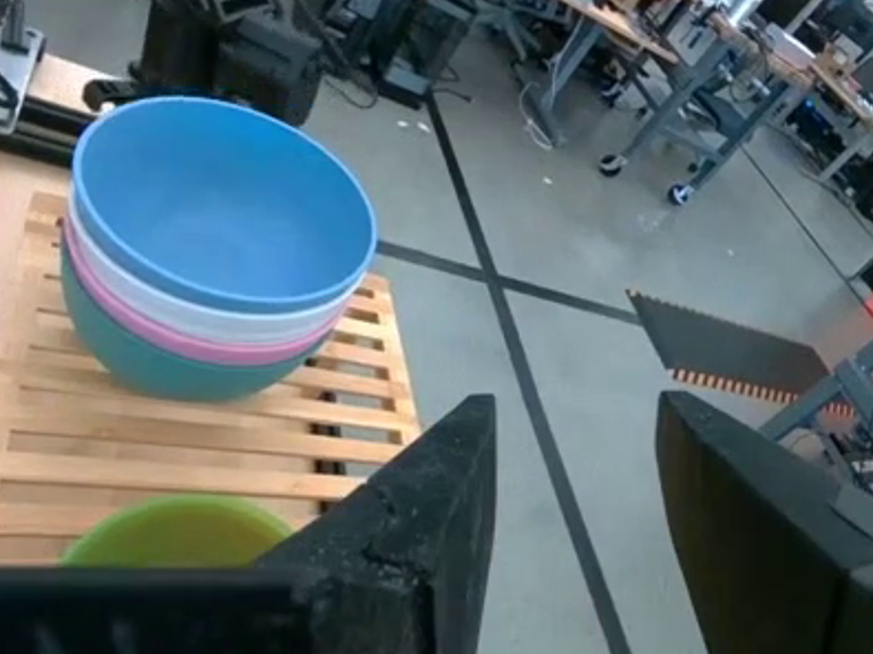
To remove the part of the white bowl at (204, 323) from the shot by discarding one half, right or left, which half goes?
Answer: Left.
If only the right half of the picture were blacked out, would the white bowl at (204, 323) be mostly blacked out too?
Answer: No.
